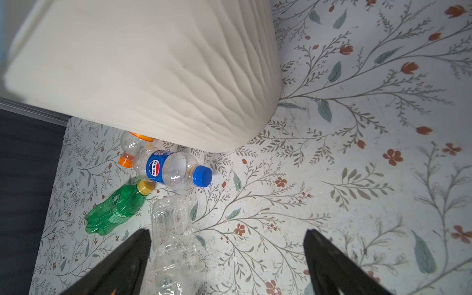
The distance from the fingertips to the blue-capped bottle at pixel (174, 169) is 18.8 centimetres.
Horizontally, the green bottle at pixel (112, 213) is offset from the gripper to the left.
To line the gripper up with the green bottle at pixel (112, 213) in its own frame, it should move 22.2 centimetres left and 17.1 centimetres down.
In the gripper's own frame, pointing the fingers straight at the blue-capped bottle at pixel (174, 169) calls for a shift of 8.1 centimetres left and 6.5 centimetres down.
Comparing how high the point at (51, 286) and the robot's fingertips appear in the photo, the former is lower.
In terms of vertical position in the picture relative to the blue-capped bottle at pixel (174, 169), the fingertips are further down.
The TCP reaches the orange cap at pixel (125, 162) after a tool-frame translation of 21.3 centimetres left, 10.3 centimetres down and 23.8 centimetres forward.
